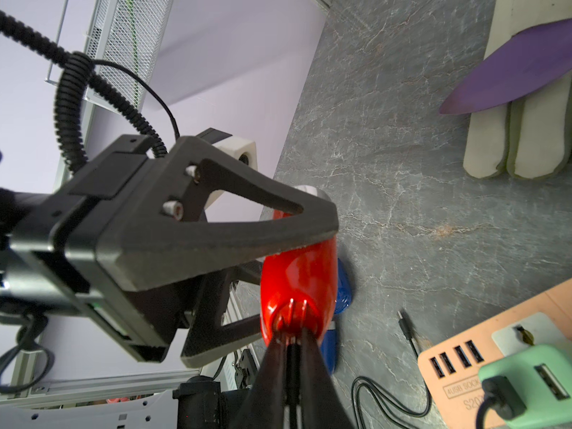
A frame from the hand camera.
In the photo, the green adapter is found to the right of the gripper.
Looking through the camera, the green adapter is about 10.5 centimeters away.
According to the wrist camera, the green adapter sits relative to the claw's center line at 2.6 centimeters down.
